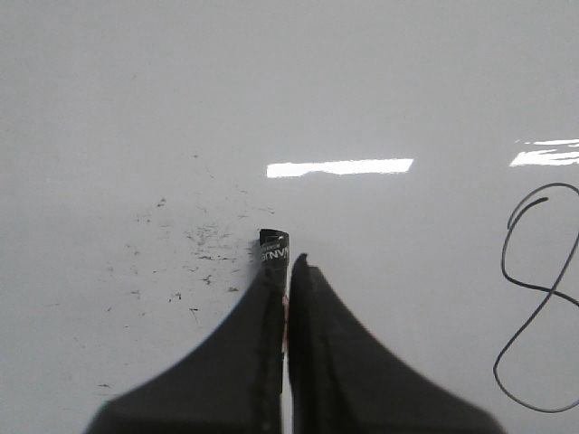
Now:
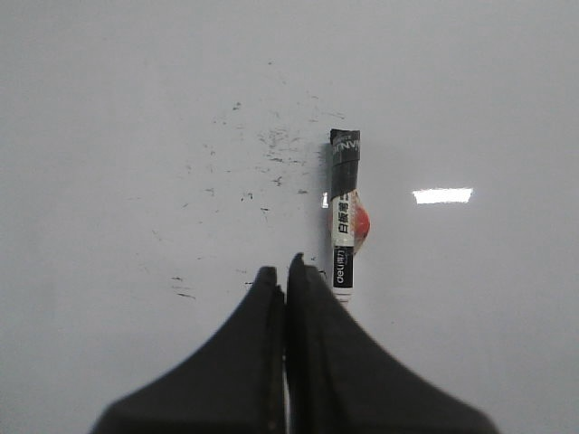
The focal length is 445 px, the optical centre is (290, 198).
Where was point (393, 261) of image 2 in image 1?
hidden
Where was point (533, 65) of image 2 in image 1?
[456, 157]
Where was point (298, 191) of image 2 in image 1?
[229, 289]
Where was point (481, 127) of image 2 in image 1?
[406, 220]
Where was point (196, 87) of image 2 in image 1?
[116, 182]
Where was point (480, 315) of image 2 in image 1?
hidden
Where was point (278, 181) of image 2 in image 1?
[207, 279]
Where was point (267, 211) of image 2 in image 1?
[196, 311]
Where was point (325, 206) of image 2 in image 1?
hidden
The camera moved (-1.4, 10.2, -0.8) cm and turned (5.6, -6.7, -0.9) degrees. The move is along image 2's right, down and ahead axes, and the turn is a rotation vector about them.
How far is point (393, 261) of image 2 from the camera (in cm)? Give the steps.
In image 1: hidden, so can't triangulate
Estimated depth ≈ 32.1 cm
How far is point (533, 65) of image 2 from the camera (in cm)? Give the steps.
In image 1: (456, 157)
Lens distortion: small
Corrected for the turn = (456, 157) rotated by (-5.6, 6.7, 0.9) degrees = (518, 203)
Disparity in y = 203 - 65 = 138 px
Pixels from centre = 203 - 198 = 5 px
Depth = (focal length × move down - pixels from centre × move ahead) / disparity = (445 × 10.2 - 5 × (-0.8)) / 138 = (4539 - (-4)) / 138 = 4543 / 138 = 32.9 cm
